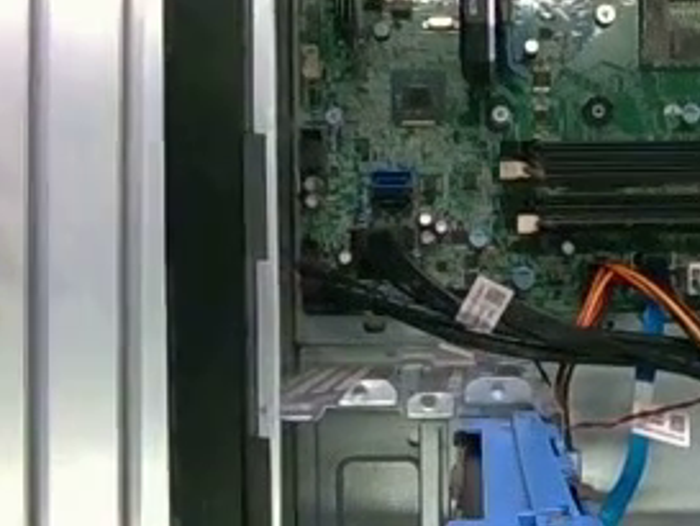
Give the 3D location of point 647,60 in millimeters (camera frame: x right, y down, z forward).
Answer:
(118, -80, 393)

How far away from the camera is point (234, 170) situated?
0.834 feet

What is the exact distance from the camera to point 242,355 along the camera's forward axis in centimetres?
25.4

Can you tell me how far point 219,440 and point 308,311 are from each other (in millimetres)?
159

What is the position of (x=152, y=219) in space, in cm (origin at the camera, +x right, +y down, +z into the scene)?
(-8.2, -1.8, 43.9)

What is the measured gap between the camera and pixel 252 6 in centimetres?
25.9

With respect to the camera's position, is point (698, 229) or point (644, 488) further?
point (644, 488)

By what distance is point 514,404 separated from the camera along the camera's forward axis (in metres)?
0.25

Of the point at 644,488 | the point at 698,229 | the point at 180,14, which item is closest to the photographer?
the point at 180,14

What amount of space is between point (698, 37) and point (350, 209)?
0.15 meters

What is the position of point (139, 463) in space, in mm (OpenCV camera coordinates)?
(-87, 84, 438)

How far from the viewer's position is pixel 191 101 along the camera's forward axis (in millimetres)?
256

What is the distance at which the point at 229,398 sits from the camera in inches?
10.01

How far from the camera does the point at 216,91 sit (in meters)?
0.26

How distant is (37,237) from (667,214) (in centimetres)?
26.1

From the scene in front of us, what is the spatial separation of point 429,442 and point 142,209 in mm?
155

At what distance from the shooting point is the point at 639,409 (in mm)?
348

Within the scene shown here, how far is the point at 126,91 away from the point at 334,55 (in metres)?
0.09

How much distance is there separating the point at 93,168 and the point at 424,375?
0.638ft

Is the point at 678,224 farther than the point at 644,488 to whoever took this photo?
No

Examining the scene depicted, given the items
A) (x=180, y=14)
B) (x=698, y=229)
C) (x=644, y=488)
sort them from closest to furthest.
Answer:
(x=180, y=14)
(x=698, y=229)
(x=644, y=488)

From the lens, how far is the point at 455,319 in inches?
13.40
